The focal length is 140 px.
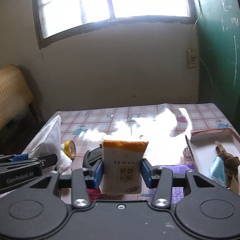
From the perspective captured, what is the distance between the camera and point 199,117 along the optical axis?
19.82 inches

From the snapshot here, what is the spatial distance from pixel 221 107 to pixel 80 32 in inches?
48.62

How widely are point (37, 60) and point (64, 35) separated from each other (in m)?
0.367

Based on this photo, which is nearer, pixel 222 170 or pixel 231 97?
pixel 222 170

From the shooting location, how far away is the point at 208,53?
80.3 cm

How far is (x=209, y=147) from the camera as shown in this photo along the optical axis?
0.356m

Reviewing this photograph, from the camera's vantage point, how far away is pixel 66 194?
0.307 metres

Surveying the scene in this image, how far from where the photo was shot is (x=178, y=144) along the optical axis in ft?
1.346

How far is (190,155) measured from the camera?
14.11 inches

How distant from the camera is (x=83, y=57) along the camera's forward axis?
42.43 inches

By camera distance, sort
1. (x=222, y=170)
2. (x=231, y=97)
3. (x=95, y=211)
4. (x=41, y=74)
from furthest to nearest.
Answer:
(x=41, y=74) → (x=231, y=97) → (x=222, y=170) → (x=95, y=211)

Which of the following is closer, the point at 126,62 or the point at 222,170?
the point at 222,170

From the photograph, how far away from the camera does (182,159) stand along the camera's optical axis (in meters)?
0.354

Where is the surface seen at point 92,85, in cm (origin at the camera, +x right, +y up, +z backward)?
(-24.6, 31.8, -121.2)

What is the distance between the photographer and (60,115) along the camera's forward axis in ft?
2.352

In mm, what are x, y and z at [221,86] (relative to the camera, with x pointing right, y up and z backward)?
(679, 240, -716)

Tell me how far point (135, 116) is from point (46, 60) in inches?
42.18

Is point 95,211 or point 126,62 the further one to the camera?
point 126,62

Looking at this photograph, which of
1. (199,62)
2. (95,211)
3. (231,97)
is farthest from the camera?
(199,62)

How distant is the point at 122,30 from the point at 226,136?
1.033 m

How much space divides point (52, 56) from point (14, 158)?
1220 mm

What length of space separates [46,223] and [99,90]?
4.088 feet

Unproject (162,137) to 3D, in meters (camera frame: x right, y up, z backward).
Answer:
(0.144, -0.058, -0.451)
